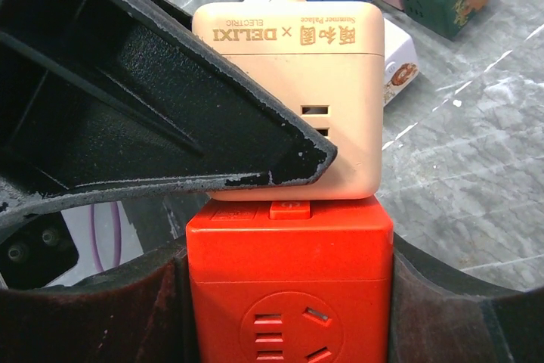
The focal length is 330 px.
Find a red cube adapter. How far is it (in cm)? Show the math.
Pixel: (291, 259)
Endpoints: (190, 279), (390, 279)
Apparent size = 390 - 190 = 200 px
Physical size ≈ 5.6 cm
Depth = focal length × physical size / apparent size = 330 × 5.6 / 200 = 9.2 cm
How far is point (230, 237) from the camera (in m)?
0.088
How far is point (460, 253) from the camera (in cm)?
26.8
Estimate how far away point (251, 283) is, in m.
0.089
